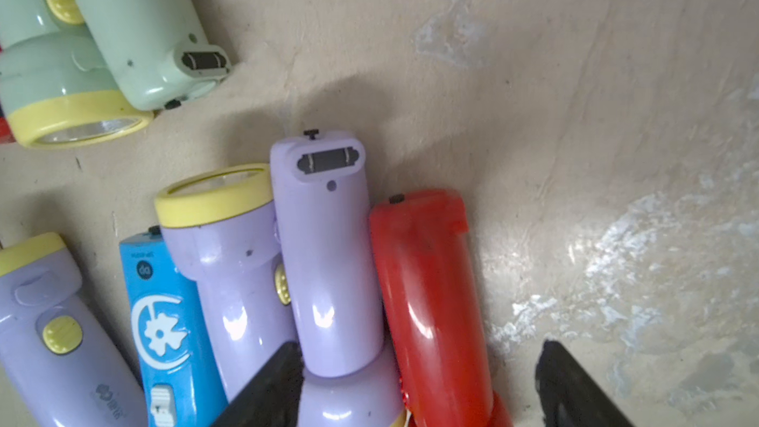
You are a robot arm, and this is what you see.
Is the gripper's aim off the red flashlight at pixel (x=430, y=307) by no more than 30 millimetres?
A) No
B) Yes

B

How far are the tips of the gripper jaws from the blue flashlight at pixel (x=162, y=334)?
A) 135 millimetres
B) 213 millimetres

A

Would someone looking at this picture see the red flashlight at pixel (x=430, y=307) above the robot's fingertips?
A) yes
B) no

A

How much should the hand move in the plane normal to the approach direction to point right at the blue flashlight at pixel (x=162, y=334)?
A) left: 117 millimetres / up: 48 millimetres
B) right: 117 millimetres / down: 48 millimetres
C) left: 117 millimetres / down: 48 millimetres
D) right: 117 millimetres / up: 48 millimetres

C

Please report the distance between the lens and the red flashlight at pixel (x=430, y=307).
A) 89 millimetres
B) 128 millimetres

B

